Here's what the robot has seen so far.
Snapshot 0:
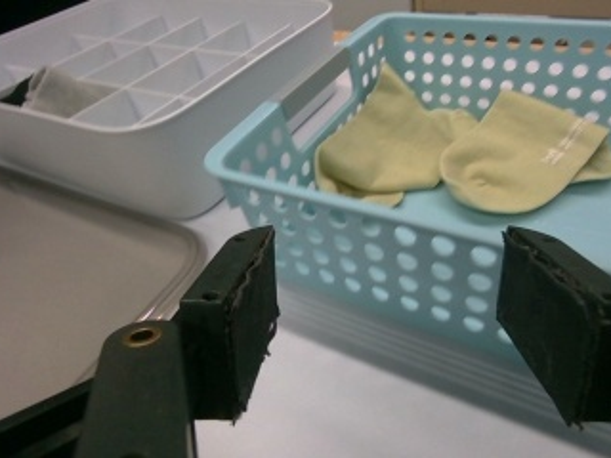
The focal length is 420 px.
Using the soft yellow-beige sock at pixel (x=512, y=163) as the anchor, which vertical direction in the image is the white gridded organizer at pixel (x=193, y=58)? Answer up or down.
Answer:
up
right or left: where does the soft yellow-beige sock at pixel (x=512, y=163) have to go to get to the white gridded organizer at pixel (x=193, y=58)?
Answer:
left
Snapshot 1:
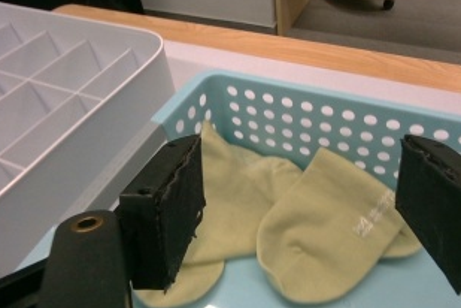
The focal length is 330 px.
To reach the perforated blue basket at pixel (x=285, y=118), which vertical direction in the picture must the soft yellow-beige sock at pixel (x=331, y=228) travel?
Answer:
up
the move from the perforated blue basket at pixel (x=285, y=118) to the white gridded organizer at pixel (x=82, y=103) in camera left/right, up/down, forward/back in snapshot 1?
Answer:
17.9 centimetres left, then 1.6 centimetres up, then 4.0 centimetres forward
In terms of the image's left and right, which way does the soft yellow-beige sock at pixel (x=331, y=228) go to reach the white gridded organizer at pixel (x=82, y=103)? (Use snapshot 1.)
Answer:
left
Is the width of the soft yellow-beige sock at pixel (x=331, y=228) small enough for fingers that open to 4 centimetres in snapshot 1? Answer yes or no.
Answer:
no
